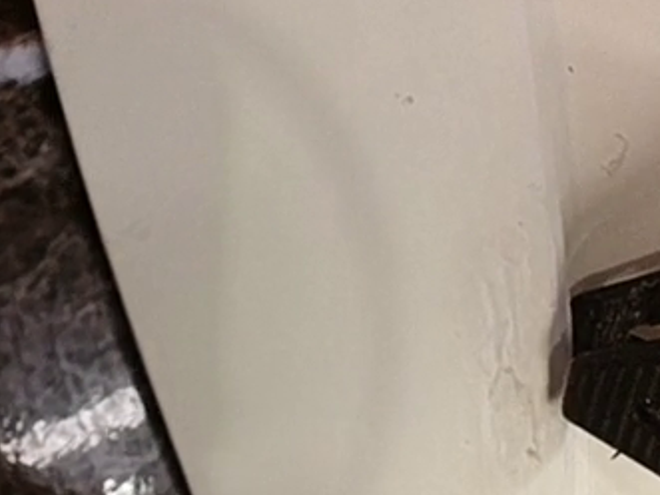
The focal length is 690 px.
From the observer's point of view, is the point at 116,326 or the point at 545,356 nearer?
the point at 116,326

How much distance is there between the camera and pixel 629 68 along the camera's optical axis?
0.478 feet

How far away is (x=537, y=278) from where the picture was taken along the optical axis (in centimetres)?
13.4

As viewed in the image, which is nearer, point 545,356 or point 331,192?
point 331,192

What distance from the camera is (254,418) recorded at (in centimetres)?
8.7

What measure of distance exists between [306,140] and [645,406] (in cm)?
8.8

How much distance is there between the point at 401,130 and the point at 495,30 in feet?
0.11

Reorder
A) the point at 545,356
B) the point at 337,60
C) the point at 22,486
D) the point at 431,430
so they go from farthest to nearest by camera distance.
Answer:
the point at 545,356, the point at 431,430, the point at 337,60, the point at 22,486

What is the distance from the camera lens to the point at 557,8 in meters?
0.14

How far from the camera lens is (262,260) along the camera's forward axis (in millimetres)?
86

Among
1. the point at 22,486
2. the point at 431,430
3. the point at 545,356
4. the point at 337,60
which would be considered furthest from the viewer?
the point at 545,356

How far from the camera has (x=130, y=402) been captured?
2.99 inches

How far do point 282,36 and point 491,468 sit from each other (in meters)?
0.09

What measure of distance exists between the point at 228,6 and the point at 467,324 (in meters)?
0.07

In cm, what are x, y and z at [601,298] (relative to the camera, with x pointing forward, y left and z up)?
(14.2, -5.9, -1.1)

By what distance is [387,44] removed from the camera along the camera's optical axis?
0.10 m

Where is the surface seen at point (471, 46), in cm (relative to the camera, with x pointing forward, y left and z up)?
(11.4, -2.5, 3.5)

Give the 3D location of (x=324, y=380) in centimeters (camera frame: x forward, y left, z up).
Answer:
(9.5, 0.1, -1.9)

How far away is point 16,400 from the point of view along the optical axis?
6.6 cm

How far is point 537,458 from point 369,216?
0.255 ft

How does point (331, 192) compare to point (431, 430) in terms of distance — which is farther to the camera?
point (431, 430)

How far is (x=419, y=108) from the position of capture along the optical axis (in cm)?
10.6

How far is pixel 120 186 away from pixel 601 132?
11.5 cm
